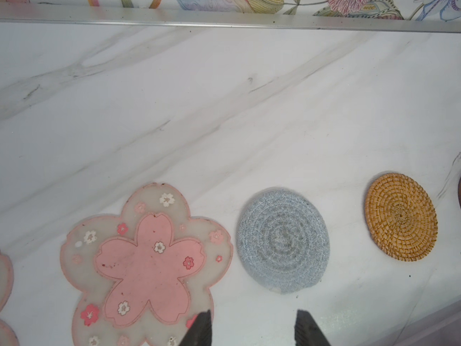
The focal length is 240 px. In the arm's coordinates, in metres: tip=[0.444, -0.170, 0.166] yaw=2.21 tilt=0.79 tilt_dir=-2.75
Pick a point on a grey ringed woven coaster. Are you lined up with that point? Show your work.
Grey ringed woven coaster: pixel (282, 235)
Where the gripper would land if lowered vertically: (218, 291)
Gap right in the image: about 0.068 m
Gap up in the image: about 0.051 m
Image right, in the arm's axes = (cos(yaw), sin(yaw)) = (cos(2.21), sin(2.21)) = (-0.597, 0.803)
Image up, in the arm's axes = (-sin(yaw), cos(yaw)) = (-0.803, -0.597)
Move = gap right * image right + gap up * image up = 0.068 * (-0.597, 0.803) + 0.051 * (-0.803, -0.597) = (-0.082, 0.024) m
Target = tip + move = (0.444, -0.170) + (-0.082, 0.024) = (0.362, -0.146) m
Length of the move = sqrt((-0.082)^2 + 0.024^2) = 0.085 m
Lined up (within 0.02 m)? 0.085 >= 0.02, so no
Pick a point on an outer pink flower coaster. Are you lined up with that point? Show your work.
Outer pink flower coaster: pixel (143, 262)
Where the gripper would land if lowered vertically: (218, 291)
Gap right in the image: about -0.072 m
Gap up in the image: about 0.026 m
Image right, in the arm's axes = (cos(yaw), sin(yaw)) = (cos(2.21), sin(2.21)) = (-0.597, 0.803)
Image up, in the arm's axes = (-sin(yaw), cos(yaw)) = (-0.803, -0.597)
Move = gap right * image right + gap up * image up = -0.072 * (-0.597, 0.803) + 0.026 * (-0.803, -0.597) = (0.022, -0.073) m
Target = tip + move = (0.444, -0.170) + (0.022, -0.073) = (0.466, -0.243) m
Length of the move = sqrt(0.022^2 + (-0.073)^2) = 0.076 m
Lined up (within 0.02 m)? 0.076 >= 0.02, so no
